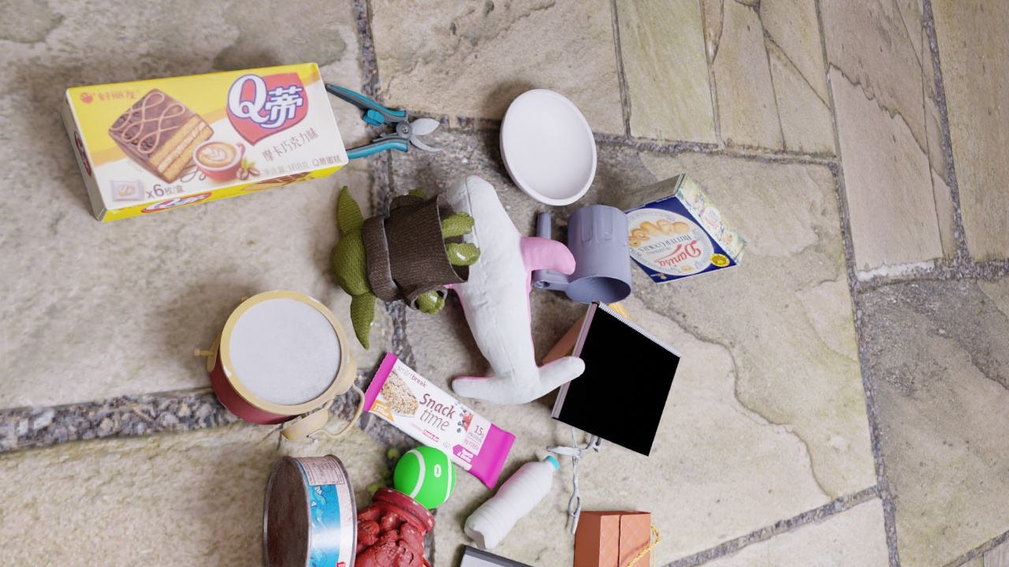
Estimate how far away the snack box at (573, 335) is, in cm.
94.0
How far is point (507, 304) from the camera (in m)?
0.776
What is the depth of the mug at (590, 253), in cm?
91.9
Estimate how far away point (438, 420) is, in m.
0.808
